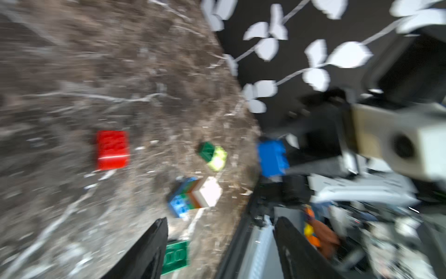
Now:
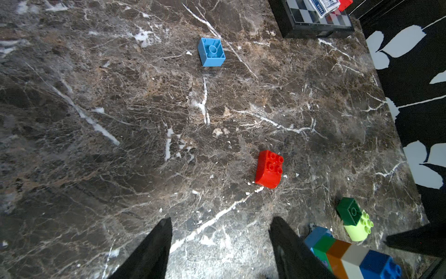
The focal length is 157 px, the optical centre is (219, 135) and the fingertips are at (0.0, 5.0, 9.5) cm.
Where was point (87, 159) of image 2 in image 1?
out of view
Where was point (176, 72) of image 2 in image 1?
out of view
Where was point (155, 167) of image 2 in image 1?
out of view
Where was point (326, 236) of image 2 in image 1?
[187, 181]
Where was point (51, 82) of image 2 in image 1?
out of view
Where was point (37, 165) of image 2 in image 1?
out of view
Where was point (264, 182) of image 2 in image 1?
[109, 165]
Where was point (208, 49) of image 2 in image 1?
out of view
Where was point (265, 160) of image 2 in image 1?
[100, 142]
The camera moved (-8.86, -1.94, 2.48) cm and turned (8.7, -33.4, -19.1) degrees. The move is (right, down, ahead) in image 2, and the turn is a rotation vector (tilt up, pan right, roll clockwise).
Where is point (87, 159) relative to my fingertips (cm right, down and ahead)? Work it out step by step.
Match in image 1: out of view, so can't triangulate
Depth by eye ≈ 16.2 cm
Right of the camera ≈ -13.6 cm
Down from the camera ≈ 2.3 cm
Offset = (right, down, depth) − fingertips = (-13.6, 2.3, 16.2) − (0.0, 5.0, 9.5) = (-13.6, -2.7, 6.7) cm
Would the fingertips close on that exact spot? no
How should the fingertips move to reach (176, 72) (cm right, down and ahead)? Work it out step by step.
Match in image 1: out of view, so can't triangulate
Depth by eye ≈ 22.4 cm
Right of the camera ≈ -6.0 cm
Down from the camera ≈ -8.4 cm
Offset = (right, down, depth) − fingertips = (-6.0, -8.4, 22.4) − (0.0, 5.0, 9.5) = (-6.0, -13.4, 12.9) cm
Would the fingertips close on that exact spot? no
